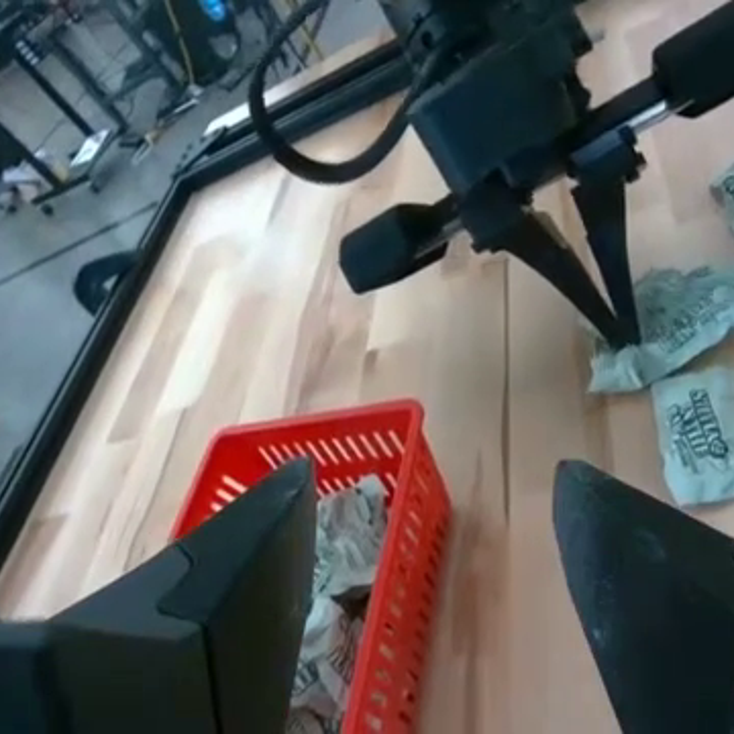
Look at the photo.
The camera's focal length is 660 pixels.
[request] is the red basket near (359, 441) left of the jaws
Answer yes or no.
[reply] Yes
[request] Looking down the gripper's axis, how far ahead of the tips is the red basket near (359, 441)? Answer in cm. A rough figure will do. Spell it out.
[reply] Fifteen centimetres
